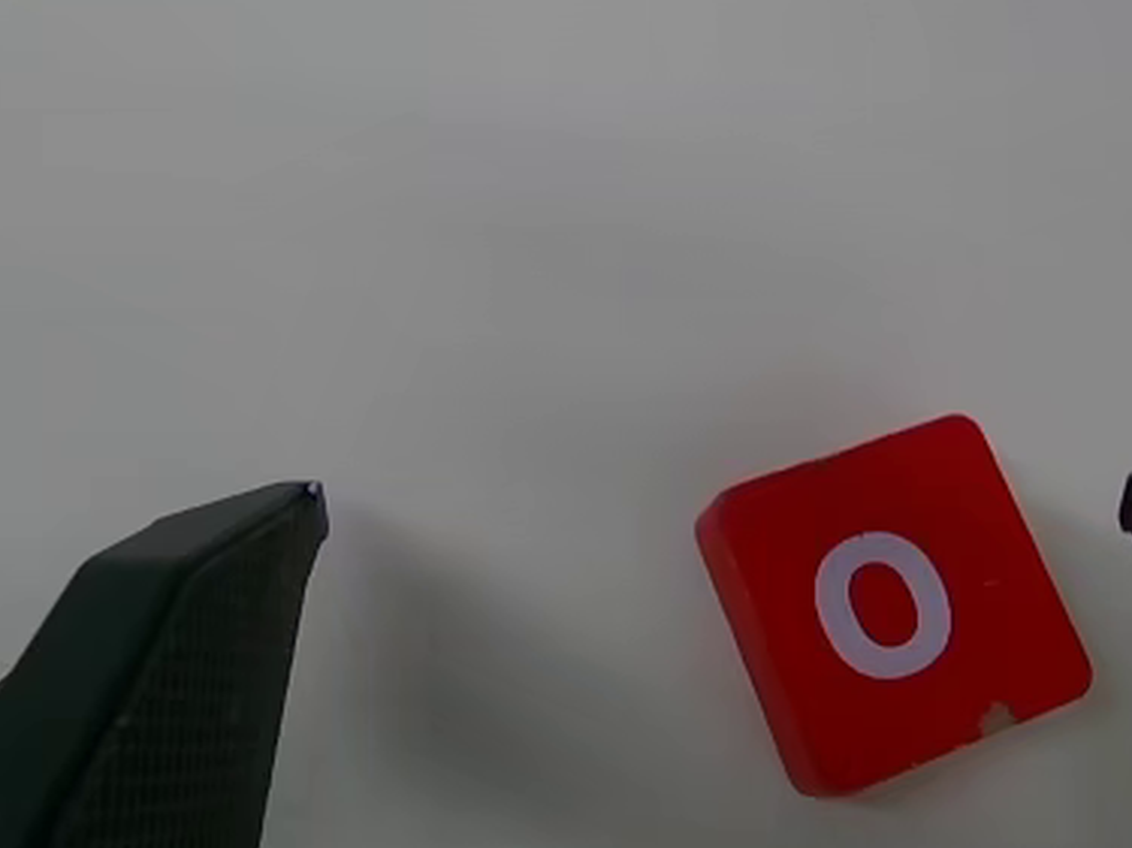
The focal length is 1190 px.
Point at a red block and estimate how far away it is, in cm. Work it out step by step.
Position in the image: (901, 623)
Edges: (834, 457), (950, 748)
Size in pixels = √((950 - 834)² + (748 - 457)²) = 313 px
True size ≈ 3.0 cm
Distance = focal length × true size / size in pixels = 1190 × 3.0 / 313 = 11.4 cm
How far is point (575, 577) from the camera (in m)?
0.125
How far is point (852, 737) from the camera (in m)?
0.113
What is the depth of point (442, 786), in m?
0.114
